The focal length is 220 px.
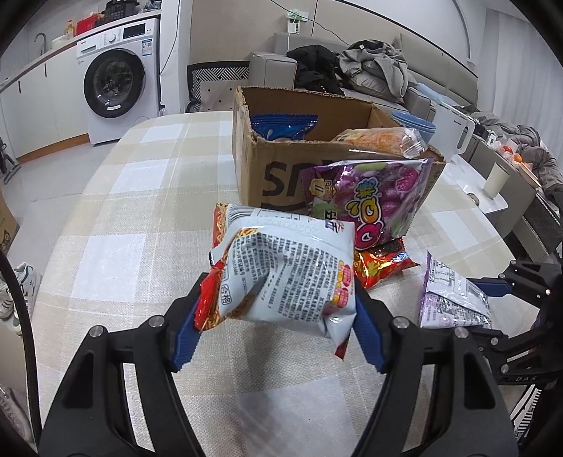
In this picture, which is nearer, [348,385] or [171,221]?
[348,385]

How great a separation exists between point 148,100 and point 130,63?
1.139 feet

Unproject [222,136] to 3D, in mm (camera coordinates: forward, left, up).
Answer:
(408, 119, 183)

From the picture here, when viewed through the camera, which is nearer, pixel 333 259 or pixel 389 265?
pixel 333 259

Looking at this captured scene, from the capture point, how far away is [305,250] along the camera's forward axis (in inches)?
3.30

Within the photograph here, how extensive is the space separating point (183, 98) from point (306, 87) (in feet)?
3.385

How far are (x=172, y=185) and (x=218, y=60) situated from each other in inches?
92.50

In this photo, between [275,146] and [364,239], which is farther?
[364,239]

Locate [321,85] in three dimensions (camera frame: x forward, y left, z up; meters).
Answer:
(1.302, -0.279, 0.993)

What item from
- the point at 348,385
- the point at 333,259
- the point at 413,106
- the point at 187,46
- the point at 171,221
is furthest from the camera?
the point at 413,106

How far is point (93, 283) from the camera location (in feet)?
0.503

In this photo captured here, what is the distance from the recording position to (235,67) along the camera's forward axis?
6.003 feet

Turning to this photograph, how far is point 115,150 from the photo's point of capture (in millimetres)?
343

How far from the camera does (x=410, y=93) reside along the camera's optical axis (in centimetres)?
177.7

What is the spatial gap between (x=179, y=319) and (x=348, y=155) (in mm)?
138

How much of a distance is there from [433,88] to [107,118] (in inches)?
163.29

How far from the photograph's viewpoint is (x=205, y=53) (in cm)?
170.2

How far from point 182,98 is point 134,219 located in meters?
1.792

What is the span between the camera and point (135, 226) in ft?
0.715

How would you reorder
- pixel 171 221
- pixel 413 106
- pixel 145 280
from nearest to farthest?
1. pixel 145 280
2. pixel 171 221
3. pixel 413 106

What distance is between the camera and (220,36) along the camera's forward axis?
5.249 ft

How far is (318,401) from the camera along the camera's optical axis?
0.371 ft

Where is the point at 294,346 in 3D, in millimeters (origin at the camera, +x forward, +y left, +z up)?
(142, -9, -84)
